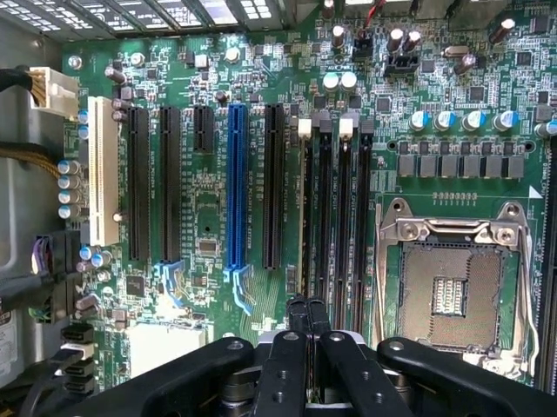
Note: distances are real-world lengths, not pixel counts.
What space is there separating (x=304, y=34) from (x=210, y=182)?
0.10m

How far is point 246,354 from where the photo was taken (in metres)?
0.10

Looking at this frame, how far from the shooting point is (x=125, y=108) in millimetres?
199

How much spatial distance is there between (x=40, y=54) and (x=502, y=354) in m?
0.31

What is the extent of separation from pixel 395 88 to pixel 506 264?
10.9 cm

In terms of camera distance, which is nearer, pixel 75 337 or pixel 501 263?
pixel 501 263

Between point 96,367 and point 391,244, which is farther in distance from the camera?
point 96,367

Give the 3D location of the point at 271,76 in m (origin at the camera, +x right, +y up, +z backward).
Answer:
(-0.003, 0.076, -0.190)

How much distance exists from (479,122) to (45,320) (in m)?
0.26

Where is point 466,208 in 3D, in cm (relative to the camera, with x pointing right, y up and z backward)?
(9.8, 0.2, -17.8)

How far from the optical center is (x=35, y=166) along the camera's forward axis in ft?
0.66

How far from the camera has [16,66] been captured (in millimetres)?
190

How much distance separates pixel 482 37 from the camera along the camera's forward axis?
0.562 ft

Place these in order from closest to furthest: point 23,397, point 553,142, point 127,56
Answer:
point 553,142 → point 127,56 → point 23,397

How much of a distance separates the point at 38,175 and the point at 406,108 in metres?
0.21

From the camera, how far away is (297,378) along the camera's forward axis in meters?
0.08

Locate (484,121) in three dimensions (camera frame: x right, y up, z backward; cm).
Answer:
(10.1, 4.5, -16.6)

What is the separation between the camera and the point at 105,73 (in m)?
0.19

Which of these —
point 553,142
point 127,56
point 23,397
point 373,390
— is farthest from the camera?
point 23,397

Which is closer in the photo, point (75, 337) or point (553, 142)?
point (553, 142)

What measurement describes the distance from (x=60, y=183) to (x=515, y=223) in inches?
10.00

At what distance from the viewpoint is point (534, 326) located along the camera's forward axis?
6.88 inches

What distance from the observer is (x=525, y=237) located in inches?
6.66
